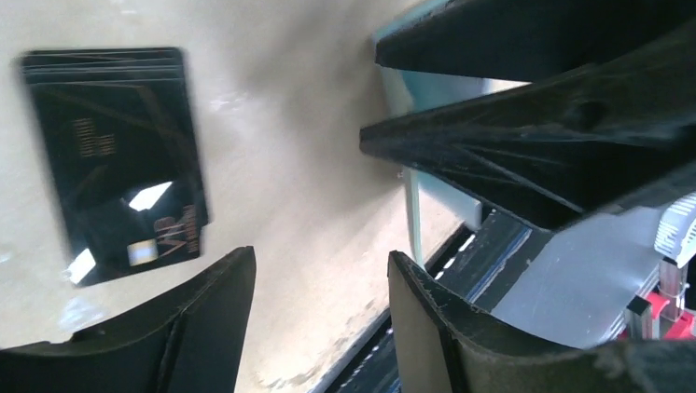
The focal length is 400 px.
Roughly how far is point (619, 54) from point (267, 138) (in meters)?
0.150

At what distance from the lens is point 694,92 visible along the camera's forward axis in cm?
7.7

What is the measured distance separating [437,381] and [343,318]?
22.3 cm

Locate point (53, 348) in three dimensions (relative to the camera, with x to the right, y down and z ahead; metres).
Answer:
(-0.045, 0.023, 0.060)

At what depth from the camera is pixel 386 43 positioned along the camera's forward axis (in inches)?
6.35

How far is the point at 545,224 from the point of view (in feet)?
0.468

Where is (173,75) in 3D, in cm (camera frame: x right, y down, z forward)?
(-7.0, -4.9, 15.9)

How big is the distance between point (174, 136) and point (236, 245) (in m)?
0.073

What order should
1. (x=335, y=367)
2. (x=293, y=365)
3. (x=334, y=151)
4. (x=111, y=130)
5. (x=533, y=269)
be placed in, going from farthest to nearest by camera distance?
(x=533, y=269) → (x=335, y=367) → (x=293, y=365) → (x=334, y=151) → (x=111, y=130)

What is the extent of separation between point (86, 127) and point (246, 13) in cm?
8.1

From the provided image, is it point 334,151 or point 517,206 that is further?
point 334,151

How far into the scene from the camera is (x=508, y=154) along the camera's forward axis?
0.422 feet

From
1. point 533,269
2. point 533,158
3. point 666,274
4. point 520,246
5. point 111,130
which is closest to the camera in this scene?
point 533,158

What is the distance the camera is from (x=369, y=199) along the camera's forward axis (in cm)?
26.2

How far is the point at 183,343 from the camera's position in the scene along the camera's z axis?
0.258 ft

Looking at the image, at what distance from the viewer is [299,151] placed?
21.7 cm

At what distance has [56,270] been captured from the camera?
0.560ft

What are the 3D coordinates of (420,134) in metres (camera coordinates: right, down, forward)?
(0.024, -0.021, 0.134)

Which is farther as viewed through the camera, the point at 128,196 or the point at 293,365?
the point at 293,365

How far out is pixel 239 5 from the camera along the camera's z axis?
171 millimetres

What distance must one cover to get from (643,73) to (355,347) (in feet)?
0.917

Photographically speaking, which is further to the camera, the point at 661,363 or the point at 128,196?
the point at 128,196

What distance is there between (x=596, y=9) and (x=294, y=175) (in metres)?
0.152
